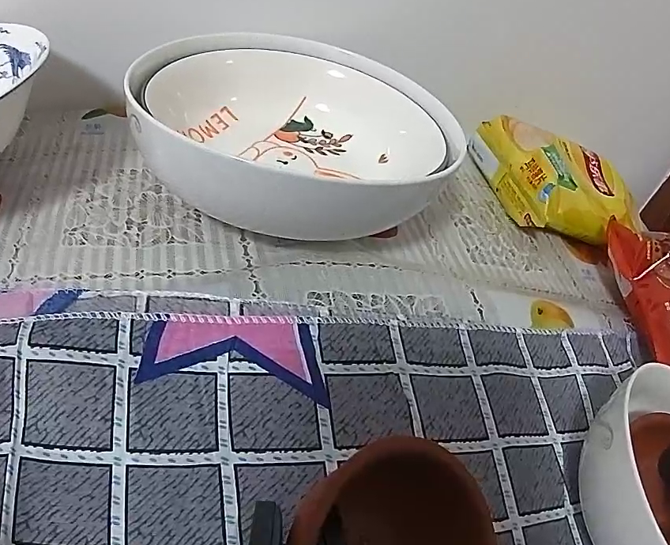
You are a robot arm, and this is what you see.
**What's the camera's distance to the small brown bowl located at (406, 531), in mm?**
118mm

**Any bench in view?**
No

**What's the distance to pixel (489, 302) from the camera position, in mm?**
272mm

